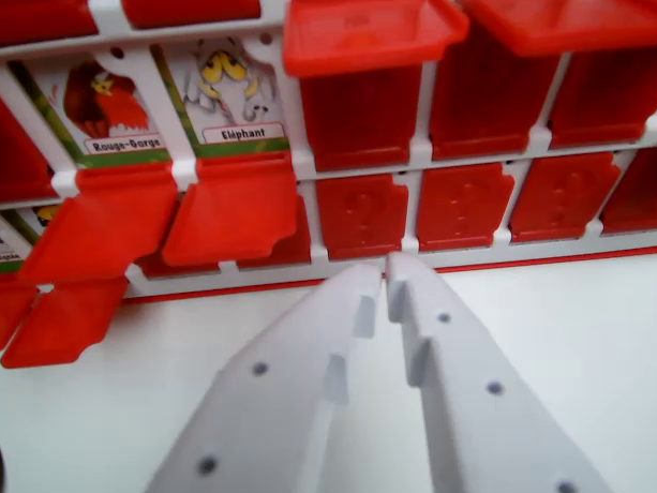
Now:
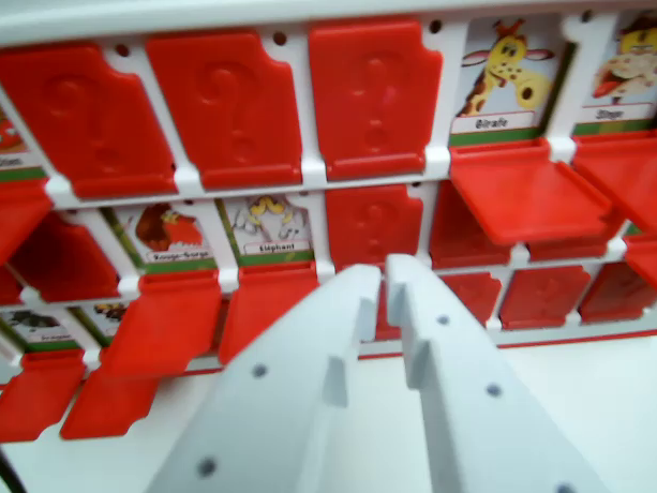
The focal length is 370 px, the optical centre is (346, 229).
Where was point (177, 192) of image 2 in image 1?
[96, 30]
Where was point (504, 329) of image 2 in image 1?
[513, 242]
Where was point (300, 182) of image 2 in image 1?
[258, 13]
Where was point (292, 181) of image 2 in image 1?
[247, 12]
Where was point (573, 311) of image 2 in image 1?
[595, 217]
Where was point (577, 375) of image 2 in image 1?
[593, 297]
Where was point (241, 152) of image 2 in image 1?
out of view
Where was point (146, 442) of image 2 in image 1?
[116, 377]
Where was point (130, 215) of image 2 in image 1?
[53, 83]
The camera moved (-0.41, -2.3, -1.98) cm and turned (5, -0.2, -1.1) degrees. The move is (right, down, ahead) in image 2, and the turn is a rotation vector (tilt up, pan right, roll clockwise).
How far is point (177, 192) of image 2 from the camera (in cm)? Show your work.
In image 1: (96, 30)
Lens distortion: small
With the camera's turn undone = (96, 30) rotated by (-5, 0.2, 1.1) degrees = (112, 66)
Shift in y = 66 - 192 = -126 px
Pixels from centre = 66 - 229 = -163 px
Depth = (focal length · move down - pixels from centre · move ahead) / shift = (370 · (-2.3) - (-163) · (-1.98)) / (-126) = (-851 - 322.74) / (-126) = -1173.74 / (-126) = 9.3 cm
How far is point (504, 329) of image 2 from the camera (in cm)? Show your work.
In image 1: (513, 242)
Lens distortion: small
With the camera's turn undone = (513, 242) rotated by (-5, 0.2, 1.1) degrees = (515, 278)
Shift in y = 278 - 329 = -51 px
Pixels from centre = 278 - 229 = 49 px
Depth = (focal length · move down - pixels from centre · move ahead) / shift = (370 · (-2.3) - 49 · (-1.98)) / (-51) = (-851 - (-97.02)) / (-51) = -753.98 / (-51) = 14.8 cm
